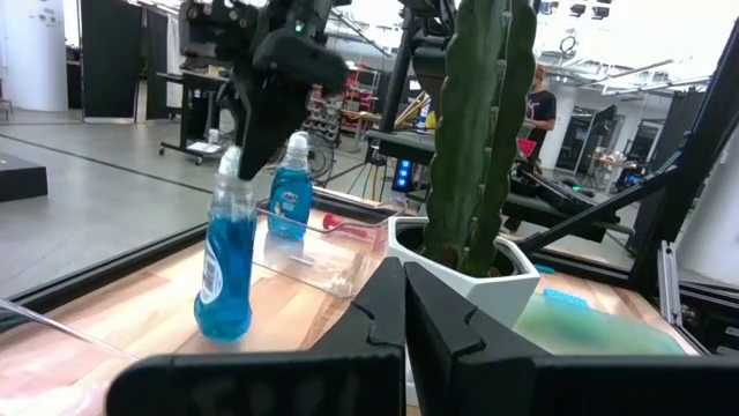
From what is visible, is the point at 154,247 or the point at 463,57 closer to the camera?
the point at 463,57

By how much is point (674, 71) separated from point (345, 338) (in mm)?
4636

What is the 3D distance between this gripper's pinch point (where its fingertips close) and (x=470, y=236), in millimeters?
199

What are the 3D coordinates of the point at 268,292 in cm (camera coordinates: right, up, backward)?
(-12.0, -9.4, -43.0)

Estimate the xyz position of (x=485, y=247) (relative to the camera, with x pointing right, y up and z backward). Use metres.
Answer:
(0.092, -0.029, -0.304)

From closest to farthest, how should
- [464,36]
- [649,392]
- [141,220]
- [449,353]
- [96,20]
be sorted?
[649,392] → [449,353] → [464,36] → [141,220] → [96,20]

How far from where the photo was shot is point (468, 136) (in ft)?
0.918

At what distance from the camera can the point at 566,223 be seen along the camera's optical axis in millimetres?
664

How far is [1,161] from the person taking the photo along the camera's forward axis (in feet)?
7.561

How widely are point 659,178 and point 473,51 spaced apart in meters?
0.530

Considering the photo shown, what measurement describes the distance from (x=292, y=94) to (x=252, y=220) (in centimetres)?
10.8

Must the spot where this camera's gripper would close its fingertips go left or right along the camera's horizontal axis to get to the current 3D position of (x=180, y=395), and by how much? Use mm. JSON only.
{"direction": "left", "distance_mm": 29}

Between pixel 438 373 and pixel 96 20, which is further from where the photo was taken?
pixel 96 20

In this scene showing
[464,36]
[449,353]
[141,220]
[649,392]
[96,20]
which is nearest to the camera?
[649,392]

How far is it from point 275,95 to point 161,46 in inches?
164.50

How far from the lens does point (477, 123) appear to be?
0.276 meters

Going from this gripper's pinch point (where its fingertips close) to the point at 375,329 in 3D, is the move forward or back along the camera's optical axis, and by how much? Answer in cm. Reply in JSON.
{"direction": "back", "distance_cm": 4.4}

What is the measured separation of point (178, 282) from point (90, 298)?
3.15 inches

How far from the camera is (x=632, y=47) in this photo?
3.516 meters

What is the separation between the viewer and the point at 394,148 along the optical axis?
3.333 feet

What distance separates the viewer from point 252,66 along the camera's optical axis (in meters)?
0.295

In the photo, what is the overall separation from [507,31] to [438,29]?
0.307m

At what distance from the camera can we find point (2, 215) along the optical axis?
6.675 ft

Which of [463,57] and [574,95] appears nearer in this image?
[463,57]

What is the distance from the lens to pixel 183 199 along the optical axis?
259.1cm

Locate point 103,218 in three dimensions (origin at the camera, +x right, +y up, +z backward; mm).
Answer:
(-1577, -44, -2168)

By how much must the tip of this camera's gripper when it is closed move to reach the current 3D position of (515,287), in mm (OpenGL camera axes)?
(93, -35, -159)
